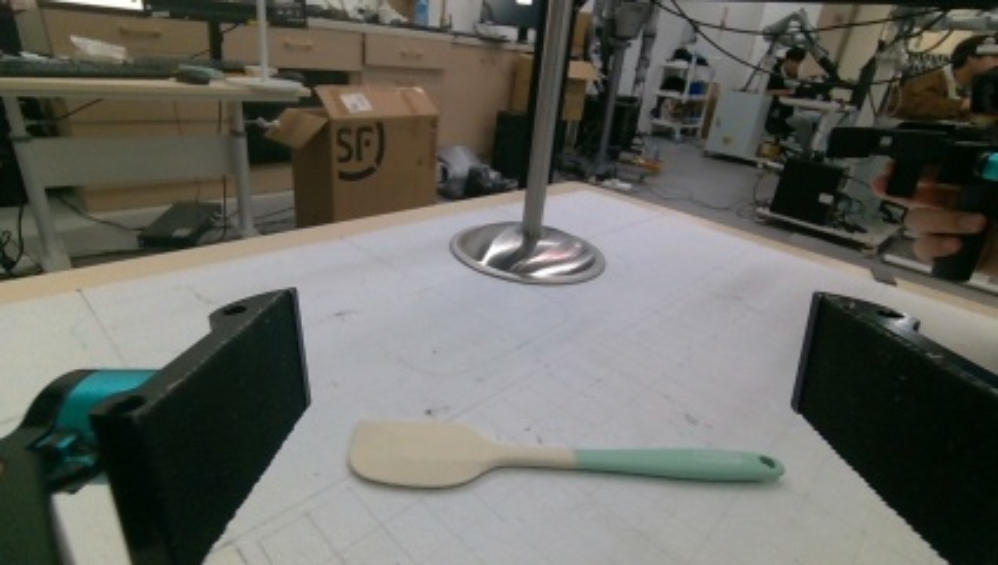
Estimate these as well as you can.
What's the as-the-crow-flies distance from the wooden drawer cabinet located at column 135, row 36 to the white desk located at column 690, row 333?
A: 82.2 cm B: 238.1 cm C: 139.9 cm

B

